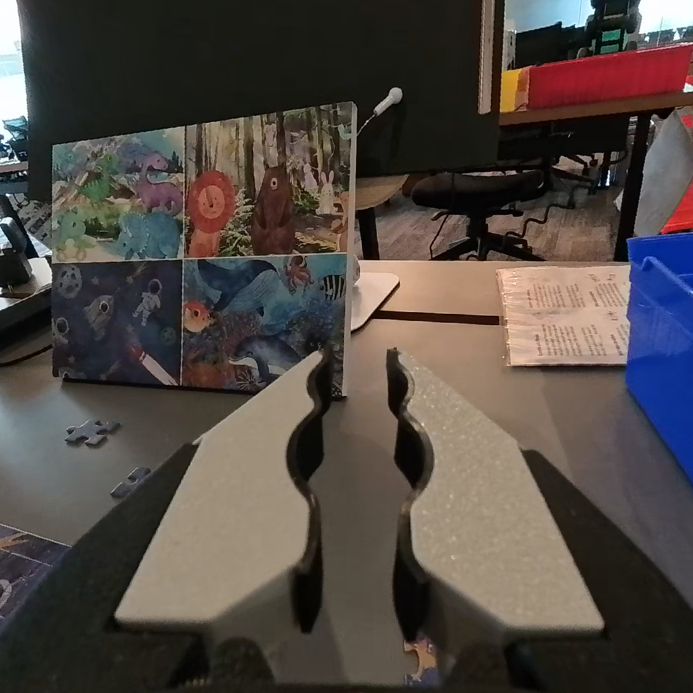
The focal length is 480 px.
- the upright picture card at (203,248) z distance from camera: 41.8 cm.
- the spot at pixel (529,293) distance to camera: 49.4 cm.
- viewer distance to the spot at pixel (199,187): 42.1 cm.
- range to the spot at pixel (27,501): 31.7 cm.
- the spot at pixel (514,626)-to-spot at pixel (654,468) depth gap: 20.4 cm.
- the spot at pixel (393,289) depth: 56.0 cm.
